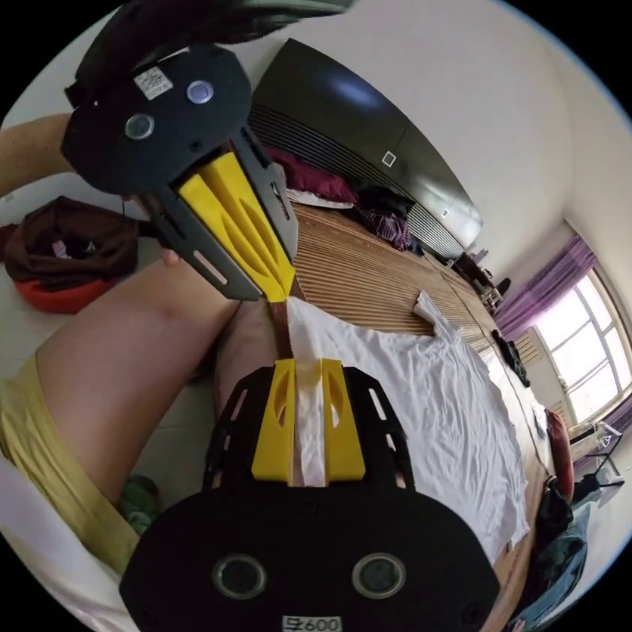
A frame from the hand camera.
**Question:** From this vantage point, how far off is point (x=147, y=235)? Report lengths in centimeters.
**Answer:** About 113.2cm.

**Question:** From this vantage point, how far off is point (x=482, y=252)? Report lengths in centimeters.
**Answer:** About 231.6cm.

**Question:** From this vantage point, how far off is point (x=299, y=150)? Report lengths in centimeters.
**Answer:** About 99.3cm.

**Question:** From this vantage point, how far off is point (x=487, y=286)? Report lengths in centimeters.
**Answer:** About 218.9cm.

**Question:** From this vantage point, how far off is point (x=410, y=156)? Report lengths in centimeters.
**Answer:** About 118.8cm.

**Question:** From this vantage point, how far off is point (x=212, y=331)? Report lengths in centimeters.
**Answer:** About 31.3cm.

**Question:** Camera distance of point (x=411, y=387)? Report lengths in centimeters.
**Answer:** About 39.2cm.

